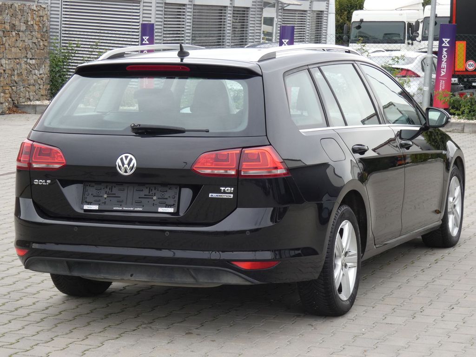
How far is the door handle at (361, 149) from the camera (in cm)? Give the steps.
Endpoints: (351, 147), (368, 150)
Physical span ≈ 9.2 cm
Apparent span = √((368 − 351)² + (150 − 147)²) = 17 px
Focal length ≈ 1300 px
Depth = focal length × physical span ÷ apparent span = 1300 × 9.2 ÷ 17 = 703.5 cm
